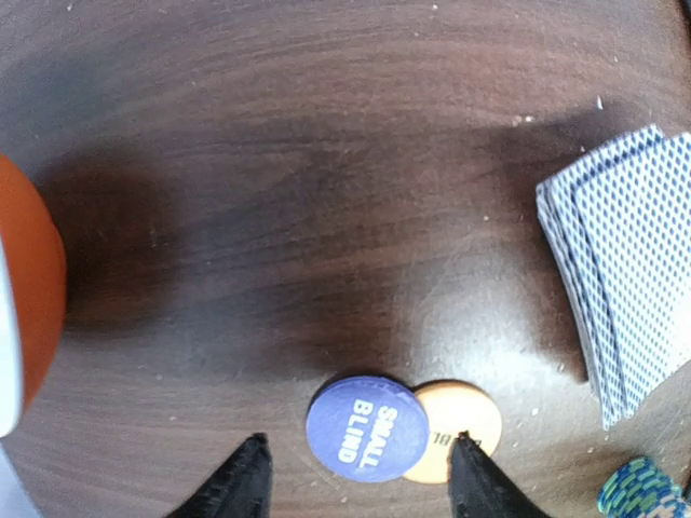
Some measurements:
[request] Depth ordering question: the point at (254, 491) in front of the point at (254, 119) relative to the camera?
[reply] Yes.
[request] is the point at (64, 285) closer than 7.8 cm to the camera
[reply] No.
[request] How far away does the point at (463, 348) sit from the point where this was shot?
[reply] Approximately 12.6 cm.
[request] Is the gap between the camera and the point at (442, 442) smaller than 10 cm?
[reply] No.
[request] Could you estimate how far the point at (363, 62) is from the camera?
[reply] Approximately 10.7 cm.
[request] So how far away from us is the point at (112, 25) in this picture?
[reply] Approximately 10.3 cm.
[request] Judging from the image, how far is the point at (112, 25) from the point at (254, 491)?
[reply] Approximately 17.6 cm.
